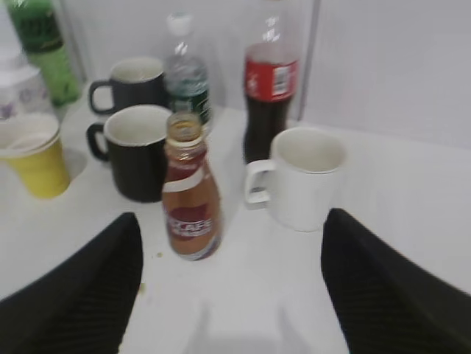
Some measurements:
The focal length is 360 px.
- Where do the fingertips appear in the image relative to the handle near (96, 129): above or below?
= Below.
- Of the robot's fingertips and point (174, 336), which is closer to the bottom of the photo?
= Point (174, 336).
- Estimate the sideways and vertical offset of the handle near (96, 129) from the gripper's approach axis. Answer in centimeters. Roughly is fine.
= left by 16, down by 7
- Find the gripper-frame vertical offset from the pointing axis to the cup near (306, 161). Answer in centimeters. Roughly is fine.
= down by 9
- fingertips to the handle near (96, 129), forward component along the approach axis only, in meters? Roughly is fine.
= 0.31
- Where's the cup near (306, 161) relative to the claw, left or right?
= right
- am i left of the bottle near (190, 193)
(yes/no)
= No.
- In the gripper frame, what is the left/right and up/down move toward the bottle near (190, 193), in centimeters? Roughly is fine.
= left by 3, down by 7
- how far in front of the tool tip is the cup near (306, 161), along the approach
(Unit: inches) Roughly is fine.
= 10
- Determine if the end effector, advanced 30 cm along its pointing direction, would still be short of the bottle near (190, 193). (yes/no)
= No.
